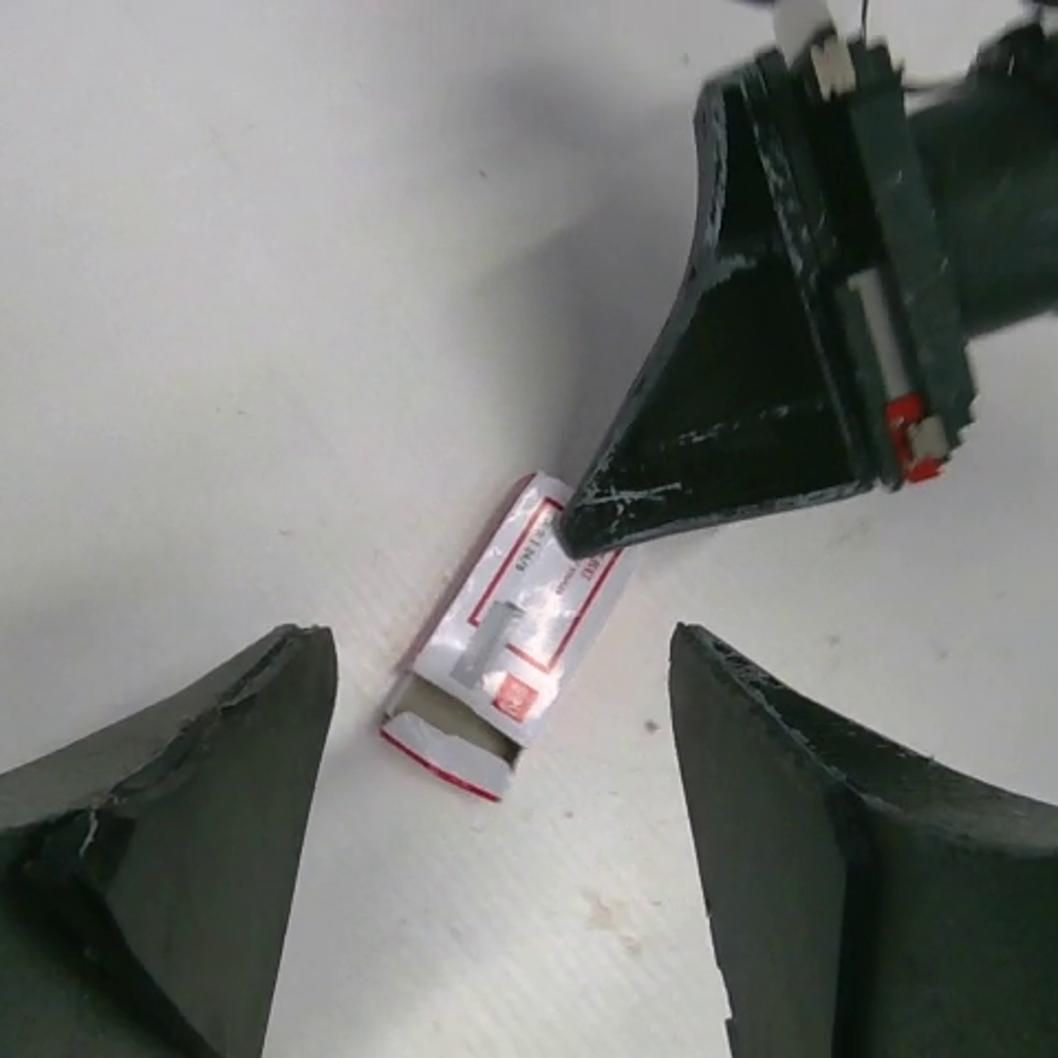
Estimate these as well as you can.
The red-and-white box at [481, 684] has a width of 4cm.
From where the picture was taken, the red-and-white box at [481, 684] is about 23cm away.
